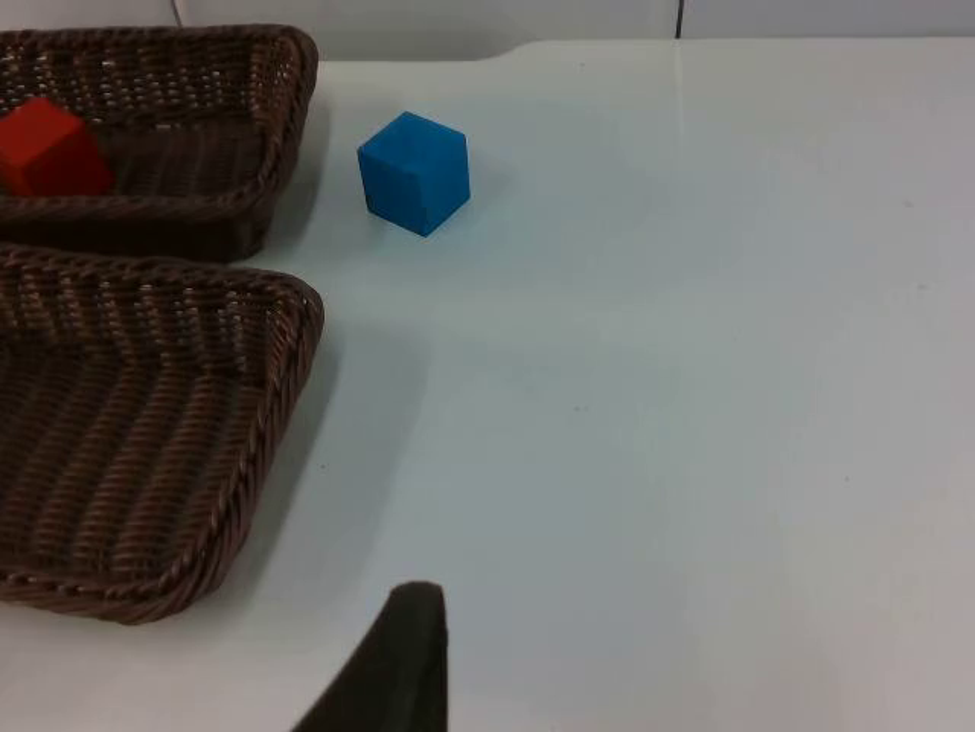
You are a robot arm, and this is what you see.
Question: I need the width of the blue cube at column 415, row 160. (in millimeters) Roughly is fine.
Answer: approximately 76 millimeters

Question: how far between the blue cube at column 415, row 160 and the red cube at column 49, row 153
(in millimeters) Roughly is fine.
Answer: approximately 217 millimeters

